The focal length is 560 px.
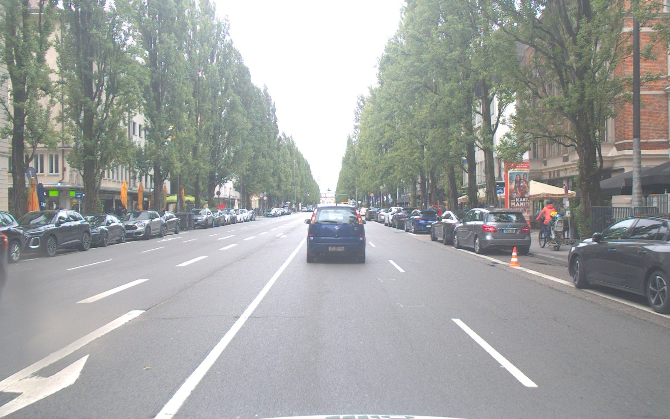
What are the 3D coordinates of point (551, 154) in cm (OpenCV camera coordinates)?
(1698, -397, 4543)

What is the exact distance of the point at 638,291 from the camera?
915cm

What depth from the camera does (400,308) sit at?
8749mm

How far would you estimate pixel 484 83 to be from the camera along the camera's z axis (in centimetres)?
3590

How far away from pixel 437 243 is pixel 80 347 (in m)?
20.3

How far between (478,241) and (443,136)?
18.5 metres

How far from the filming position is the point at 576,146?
77.3 feet

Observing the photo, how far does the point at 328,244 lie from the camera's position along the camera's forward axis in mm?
14986

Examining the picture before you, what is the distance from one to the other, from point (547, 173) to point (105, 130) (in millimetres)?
33468

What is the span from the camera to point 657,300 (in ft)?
28.3

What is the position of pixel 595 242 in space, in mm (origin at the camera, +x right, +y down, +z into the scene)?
(4912, 658, 10849)

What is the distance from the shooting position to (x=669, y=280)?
27.6 ft

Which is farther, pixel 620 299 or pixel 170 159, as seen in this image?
pixel 170 159

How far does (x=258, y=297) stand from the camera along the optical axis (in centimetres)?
955

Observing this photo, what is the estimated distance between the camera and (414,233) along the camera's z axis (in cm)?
3484

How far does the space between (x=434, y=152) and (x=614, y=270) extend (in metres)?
32.3

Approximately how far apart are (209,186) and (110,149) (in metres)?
37.8

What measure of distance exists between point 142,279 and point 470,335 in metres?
8.03

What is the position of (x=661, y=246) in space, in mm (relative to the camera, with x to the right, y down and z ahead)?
(4968, 594, 8728)

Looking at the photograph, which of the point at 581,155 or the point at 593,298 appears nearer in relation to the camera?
the point at 593,298

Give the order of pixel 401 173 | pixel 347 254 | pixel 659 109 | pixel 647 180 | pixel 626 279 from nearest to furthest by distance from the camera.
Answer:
pixel 626 279, pixel 347 254, pixel 647 180, pixel 659 109, pixel 401 173

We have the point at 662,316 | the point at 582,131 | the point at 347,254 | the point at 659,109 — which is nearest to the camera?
the point at 662,316

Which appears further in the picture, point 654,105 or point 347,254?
point 654,105
